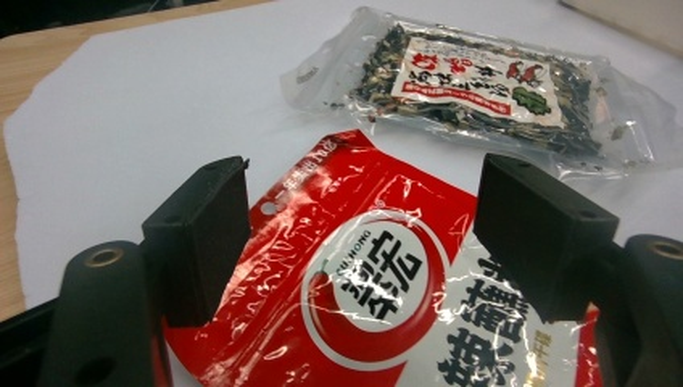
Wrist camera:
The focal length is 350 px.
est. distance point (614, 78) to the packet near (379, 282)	0.27 metres
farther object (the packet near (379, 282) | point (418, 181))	point (418, 181)
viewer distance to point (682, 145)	0.22 metres
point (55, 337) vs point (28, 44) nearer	point (55, 337)
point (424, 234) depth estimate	0.19 metres
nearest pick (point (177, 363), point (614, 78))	point (177, 363)
